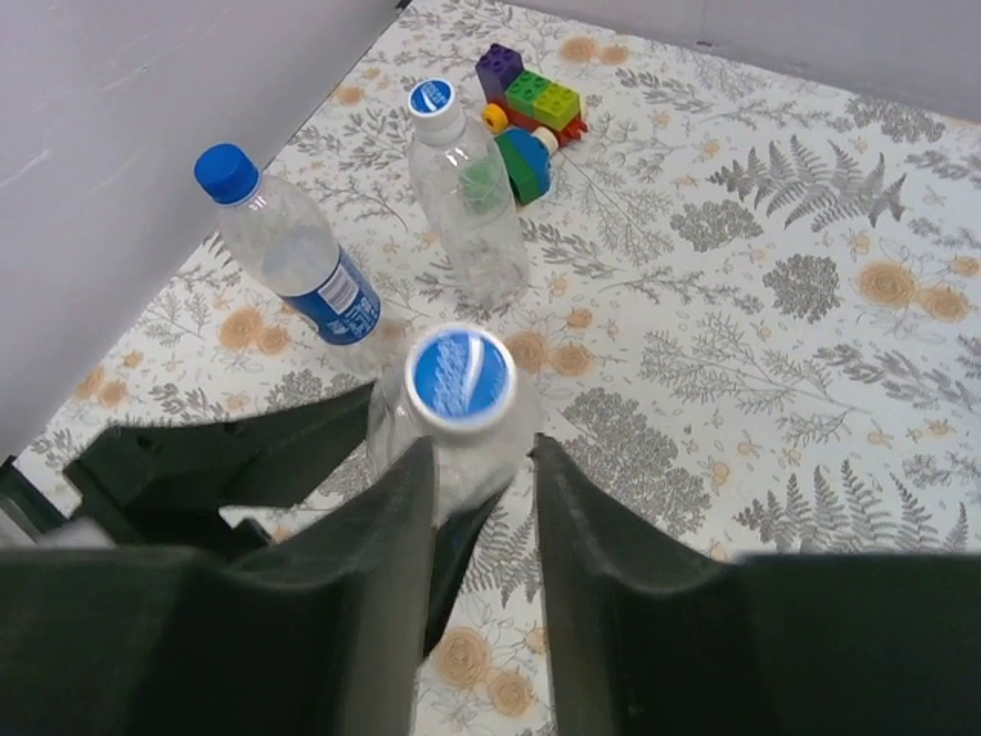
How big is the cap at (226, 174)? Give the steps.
True span ~ 3.2 cm
Opposite edges: (204, 152), (247, 195)
Span in pixels = sqrt((247 - 204)**2 + (195 - 152)**2) = 61 px
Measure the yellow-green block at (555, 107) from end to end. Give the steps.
True span ~ 3.8 cm
Opposite edges: (542, 121), (572, 91)
Span in pixels = sqrt((572 - 542)**2 + (121 - 91)**2) = 42 px
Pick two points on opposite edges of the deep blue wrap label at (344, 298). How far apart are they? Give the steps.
True span ~ 5.2 cm
Opposite edges: (311, 327), (366, 281)
Span in pixels = sqrt((366 - 311)**2 + (327 - 281)**2) = 72 px
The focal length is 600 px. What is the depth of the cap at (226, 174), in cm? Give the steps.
Distance from the camera = focal length * true span / span in pixels = 600 * 3.2 / 61 = 31.5 cm
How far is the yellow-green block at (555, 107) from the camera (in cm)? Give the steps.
Distance from the camera = focal length * true span / span in pixels = 600 * 3.8 / 42 = 54.3 cm
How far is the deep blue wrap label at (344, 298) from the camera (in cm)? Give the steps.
Distance from the camera = focal length * true span / span in pixels = 600 * 5.2 / 72 = 43.3 cm
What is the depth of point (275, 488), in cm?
21.4
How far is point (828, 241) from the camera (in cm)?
48.8
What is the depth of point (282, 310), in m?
0.577
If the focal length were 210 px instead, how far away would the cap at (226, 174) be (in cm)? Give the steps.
Distance from the camera = focal length * true span / span in pixels = 210 * 3.2 / 61 = 11.0 cm
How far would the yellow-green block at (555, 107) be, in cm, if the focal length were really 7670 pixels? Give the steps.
Distance from the camera = focal length * true span / span in pixels = 7670 * 3.8 / 42 = 694.0 cm
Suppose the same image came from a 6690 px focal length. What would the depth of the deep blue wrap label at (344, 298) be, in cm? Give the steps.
Distance from the camera = focal length * true span / span in pixels = 6690 * 5.2 / 72 = 483.2 cm
